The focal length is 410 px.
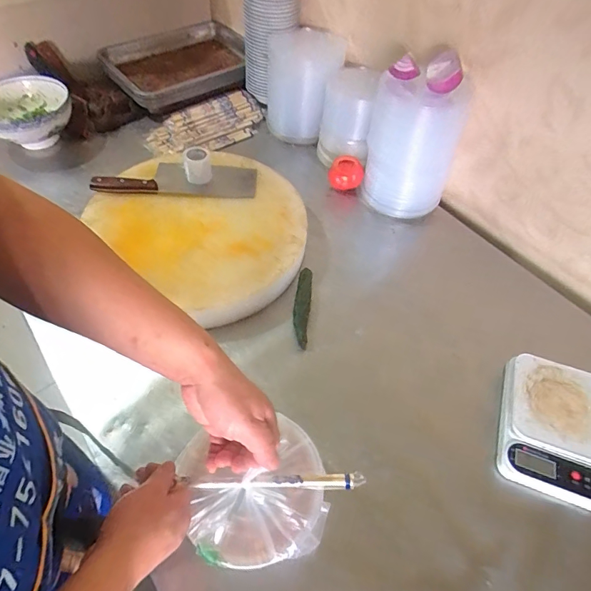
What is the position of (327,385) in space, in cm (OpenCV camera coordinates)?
(5.1, 14.4, 66.0)

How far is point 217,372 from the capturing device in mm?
397

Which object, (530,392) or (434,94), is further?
(434,94)

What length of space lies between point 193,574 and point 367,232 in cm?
64.0

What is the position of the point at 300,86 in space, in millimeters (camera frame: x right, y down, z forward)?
(12, -451, 888)

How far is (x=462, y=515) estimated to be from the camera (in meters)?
0.554

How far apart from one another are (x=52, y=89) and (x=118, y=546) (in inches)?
38.45

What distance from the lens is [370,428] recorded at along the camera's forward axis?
62.6 cm

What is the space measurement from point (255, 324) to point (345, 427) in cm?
22.7

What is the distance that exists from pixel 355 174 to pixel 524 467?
611mm

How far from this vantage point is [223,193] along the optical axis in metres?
0.816

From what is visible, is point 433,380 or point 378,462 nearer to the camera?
point 378,462

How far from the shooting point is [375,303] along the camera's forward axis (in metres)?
0.728

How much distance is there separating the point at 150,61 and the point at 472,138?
85.3 centimetres

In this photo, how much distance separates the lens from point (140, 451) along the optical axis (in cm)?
58.0

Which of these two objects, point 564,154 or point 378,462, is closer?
point 378,462

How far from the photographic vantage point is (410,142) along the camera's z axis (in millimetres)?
762

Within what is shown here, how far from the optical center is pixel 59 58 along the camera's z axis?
1.004m

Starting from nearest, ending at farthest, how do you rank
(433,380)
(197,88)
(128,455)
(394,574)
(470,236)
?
(394,574)
(128,455)
(433,380)
(470,236)
(197,88)

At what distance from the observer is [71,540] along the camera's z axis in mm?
406

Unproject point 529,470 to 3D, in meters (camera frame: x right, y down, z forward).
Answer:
(0.321, 0.239, 0.566)

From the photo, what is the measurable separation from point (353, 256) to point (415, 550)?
47.6 cm

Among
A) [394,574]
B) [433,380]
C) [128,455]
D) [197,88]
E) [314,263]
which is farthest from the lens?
[197,88]
